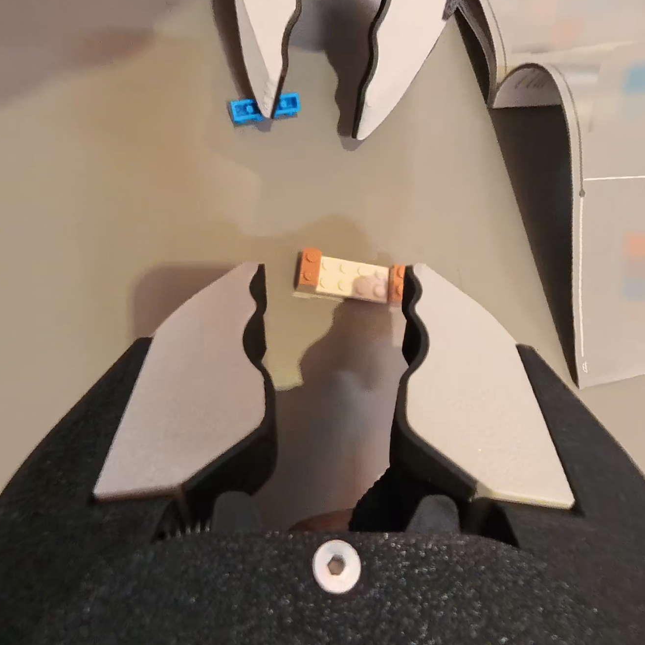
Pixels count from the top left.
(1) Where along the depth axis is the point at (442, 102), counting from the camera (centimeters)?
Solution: 20.5 cm
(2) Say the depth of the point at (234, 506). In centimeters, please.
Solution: 6.2 cm
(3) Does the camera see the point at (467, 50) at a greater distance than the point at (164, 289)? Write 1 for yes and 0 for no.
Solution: 1
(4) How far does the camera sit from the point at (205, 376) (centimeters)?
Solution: 8.4 cm
